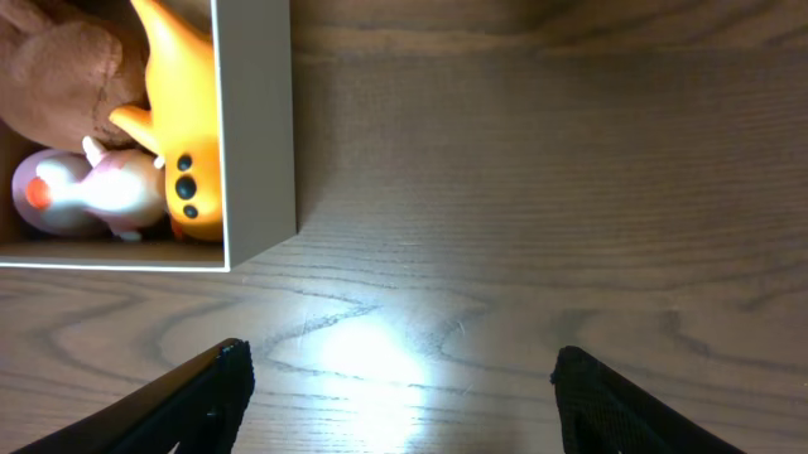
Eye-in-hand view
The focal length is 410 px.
[request] Give the straight-line distance between the yellow toy @ (x=174, y=130) and the tool tip.
[reply] Looks like 21.9 centimetres.
[request] Which way, and how far, should the hand shift sideways to be centered on the brown plush toy @ (x=73, y=58)?
[reply] That's 18.3 centimetres to the left.
[request] Work out how far left or right the box @ (x=250, y=23) is from the claw.
[reply] Around 8.5 centimetres to the left.
[request] What's the forward offset of the brown plush toy @ (x=73, y=58) from the fingertips along the tool axis?
[reply] Roughly 17.1 centimetres.
